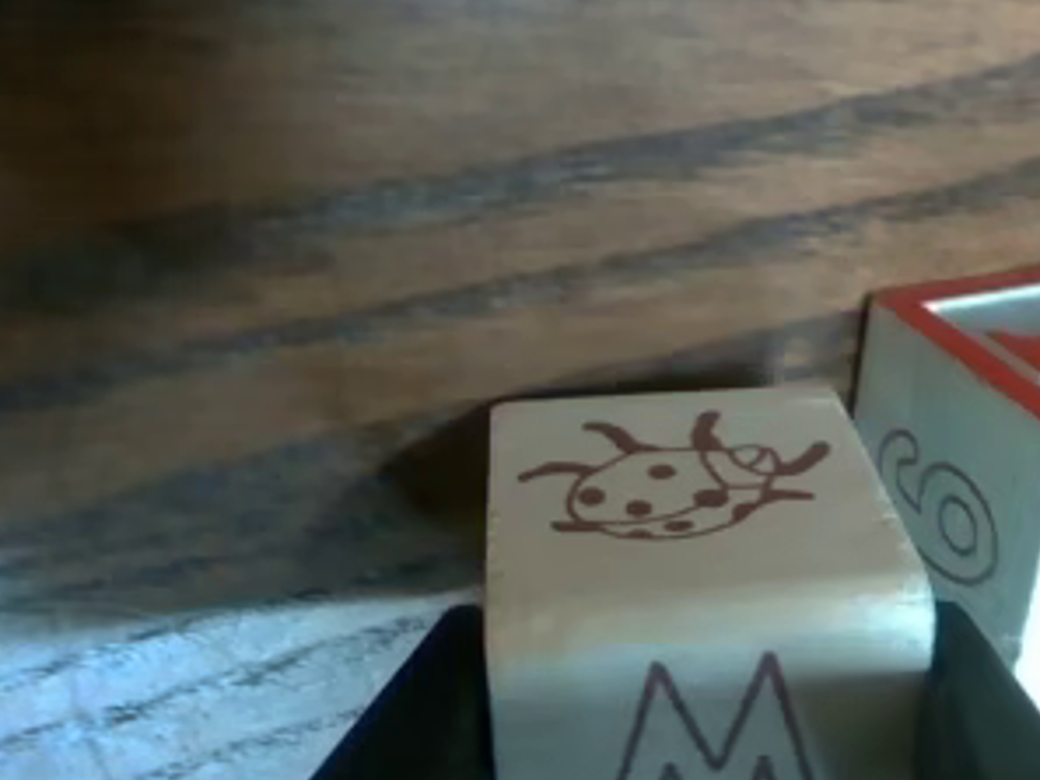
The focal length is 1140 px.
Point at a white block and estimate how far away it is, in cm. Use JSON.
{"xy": [709, 582], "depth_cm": 7.8}
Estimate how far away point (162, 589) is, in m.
0.09
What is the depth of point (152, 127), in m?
0.08
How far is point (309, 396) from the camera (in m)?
0.09
